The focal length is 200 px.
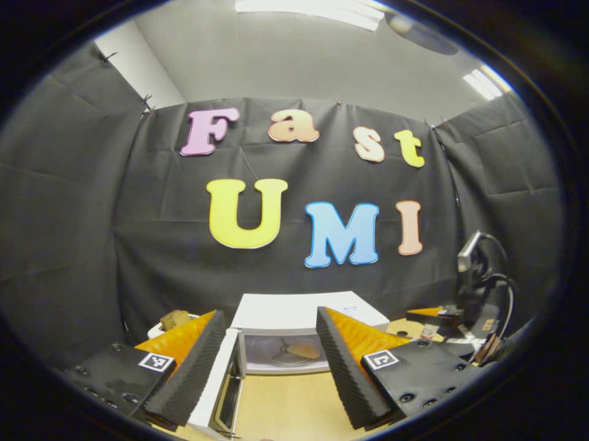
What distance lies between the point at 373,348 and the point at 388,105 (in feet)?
10.03

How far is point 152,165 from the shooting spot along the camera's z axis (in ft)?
2.45

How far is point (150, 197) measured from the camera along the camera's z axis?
0.72 meters

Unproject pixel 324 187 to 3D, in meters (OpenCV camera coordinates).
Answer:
(0.141, -0.176, 0.896)

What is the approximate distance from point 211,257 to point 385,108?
9.724 feet

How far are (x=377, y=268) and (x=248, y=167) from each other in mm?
822

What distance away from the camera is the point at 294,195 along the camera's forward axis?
86.8cm

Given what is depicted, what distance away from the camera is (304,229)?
84.3 cm

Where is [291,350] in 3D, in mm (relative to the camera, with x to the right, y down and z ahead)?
(6, 526, 557)

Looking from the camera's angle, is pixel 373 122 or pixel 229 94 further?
pixel 229 94

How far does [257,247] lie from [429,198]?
103.4 centimetres

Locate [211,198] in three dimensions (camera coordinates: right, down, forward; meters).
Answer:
(-0.356, -0.112, 0.786)

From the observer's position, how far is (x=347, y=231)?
86.9cm

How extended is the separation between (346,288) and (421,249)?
49.8cm

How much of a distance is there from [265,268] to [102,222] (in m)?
0.79

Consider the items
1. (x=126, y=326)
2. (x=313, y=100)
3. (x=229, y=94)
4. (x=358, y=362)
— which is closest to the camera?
(x=358, y=362)

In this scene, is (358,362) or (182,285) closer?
(358,362)

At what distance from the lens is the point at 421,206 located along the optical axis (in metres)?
0.96

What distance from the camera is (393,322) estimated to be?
2.607ft

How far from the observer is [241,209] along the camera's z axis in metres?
0.81

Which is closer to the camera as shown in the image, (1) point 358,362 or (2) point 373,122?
(1) point 358,362

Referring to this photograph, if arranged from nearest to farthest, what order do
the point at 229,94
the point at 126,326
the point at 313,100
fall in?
1. the point at 126,326
2. the point at 313,100
3. the point at 229,94

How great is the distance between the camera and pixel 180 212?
74.1 centimetres
